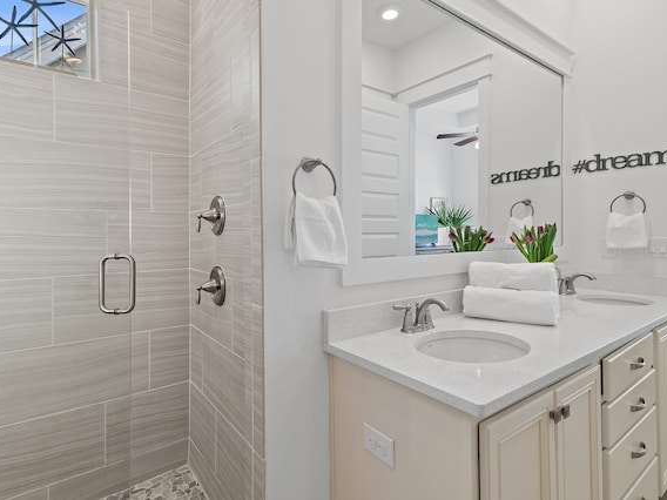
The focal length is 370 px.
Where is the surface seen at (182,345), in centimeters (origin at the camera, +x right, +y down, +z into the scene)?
(-75, 48, 186)

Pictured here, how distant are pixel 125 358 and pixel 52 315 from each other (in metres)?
0.35

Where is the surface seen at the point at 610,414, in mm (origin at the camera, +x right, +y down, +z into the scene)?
(908, 542, 1231)

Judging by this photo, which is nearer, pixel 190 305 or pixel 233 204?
pixel 233 204

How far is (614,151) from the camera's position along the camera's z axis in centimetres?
222

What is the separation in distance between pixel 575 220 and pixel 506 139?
847mm

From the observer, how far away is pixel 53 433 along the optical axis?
56.7 inches

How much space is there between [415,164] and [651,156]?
1.53m

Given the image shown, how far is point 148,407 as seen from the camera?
1.76m

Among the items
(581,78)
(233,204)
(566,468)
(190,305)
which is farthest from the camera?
(581,78)

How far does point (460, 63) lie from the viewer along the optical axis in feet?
5.60

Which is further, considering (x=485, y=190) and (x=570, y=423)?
(x=485, y=190)

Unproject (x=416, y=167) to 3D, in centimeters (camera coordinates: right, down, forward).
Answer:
(34, -34, 155)

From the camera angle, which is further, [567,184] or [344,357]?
[567,184]

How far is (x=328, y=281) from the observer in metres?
1.26

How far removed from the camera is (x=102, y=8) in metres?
1.57

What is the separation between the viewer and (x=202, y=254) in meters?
1.73

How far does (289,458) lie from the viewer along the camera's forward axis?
1178mm

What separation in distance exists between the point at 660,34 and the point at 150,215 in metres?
2.85

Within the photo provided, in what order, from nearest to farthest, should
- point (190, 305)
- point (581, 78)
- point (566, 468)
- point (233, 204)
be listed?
point (566, 468), point (233, 204), point (190, 305), point (581, 78)

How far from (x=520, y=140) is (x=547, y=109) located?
0.36 meters

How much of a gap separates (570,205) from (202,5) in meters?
2.34

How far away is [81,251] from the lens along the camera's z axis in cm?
146
